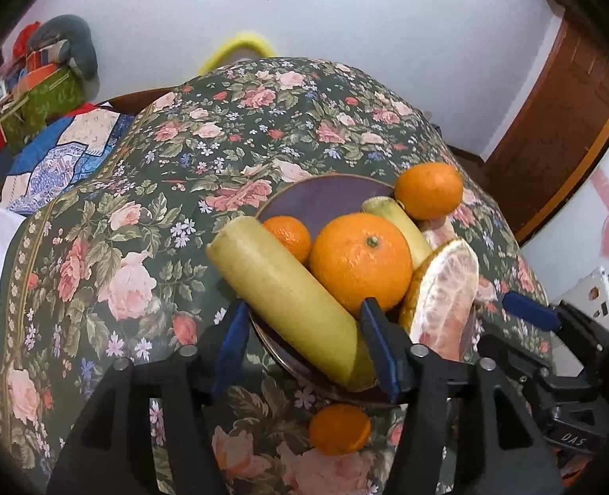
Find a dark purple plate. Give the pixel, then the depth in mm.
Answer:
(325, 199), 207 mm

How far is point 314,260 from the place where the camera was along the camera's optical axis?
139 mm

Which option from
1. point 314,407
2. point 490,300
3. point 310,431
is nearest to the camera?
point 310,431

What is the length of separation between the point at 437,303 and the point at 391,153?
0.902 feet

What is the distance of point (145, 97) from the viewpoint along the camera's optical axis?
1.719 feet

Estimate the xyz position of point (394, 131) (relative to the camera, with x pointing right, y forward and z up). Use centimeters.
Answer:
(16.4, 38.6, 21.1)

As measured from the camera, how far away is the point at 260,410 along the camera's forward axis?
11.6 cm

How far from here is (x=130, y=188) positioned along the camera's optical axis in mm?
185

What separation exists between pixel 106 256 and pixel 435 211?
26.0cm

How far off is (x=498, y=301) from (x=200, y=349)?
27.1 cm

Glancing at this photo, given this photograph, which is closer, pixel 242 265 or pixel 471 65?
pixel 242 265

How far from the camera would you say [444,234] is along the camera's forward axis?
19.4cm

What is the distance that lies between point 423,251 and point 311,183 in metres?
0.11

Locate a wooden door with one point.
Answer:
(562,125)

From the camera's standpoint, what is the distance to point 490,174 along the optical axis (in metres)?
1.66

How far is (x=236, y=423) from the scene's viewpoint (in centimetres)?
10.7

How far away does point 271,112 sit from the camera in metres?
0.35

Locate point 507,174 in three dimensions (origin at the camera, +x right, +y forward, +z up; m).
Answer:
(1.730, 1.460, 0.604)

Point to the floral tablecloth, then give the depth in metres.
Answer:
(147,223), 0.164 metres

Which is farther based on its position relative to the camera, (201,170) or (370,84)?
(370,84)

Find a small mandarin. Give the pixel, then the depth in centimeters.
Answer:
[290, 236], 14.4 centimeters
